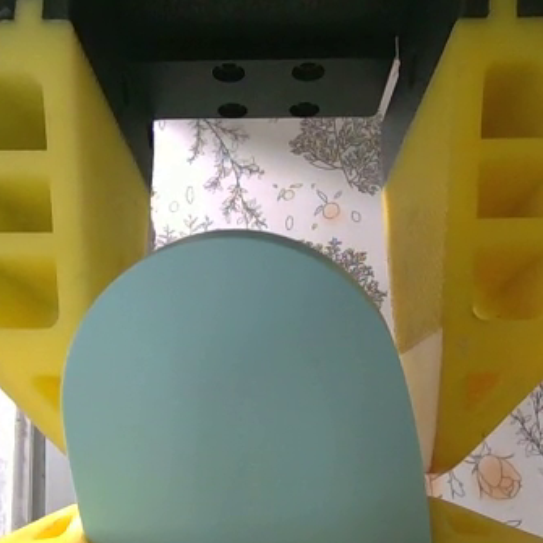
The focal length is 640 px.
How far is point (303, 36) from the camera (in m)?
0.11
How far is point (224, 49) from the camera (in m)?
0.11
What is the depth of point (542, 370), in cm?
8.5
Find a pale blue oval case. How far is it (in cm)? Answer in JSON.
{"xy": [242, 436], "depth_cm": 6.7}
